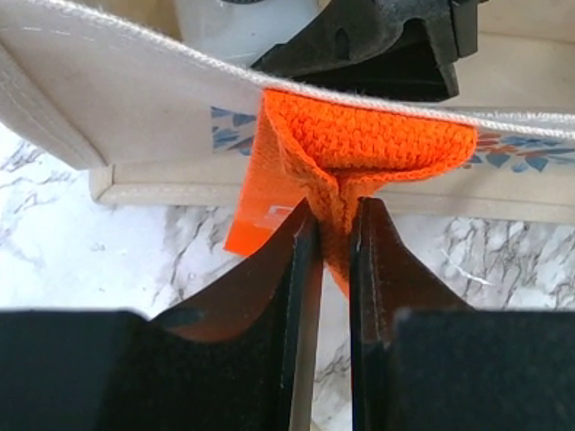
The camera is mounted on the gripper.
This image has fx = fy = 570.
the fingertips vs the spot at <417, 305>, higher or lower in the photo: higher
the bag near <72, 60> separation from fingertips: 7.2cm
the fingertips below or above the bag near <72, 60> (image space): below
